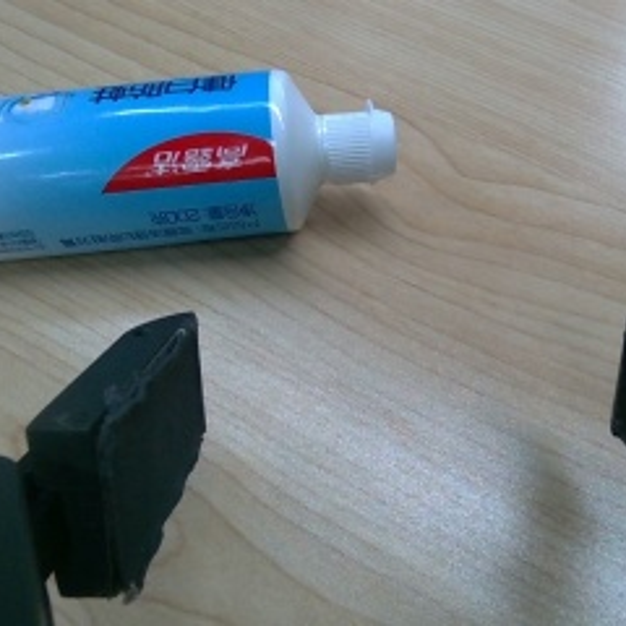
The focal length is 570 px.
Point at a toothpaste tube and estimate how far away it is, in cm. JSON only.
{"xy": [181, 160], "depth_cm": 12.1}
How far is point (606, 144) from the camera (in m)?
0.169
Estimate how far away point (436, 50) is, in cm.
19.3
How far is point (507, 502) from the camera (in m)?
0.115
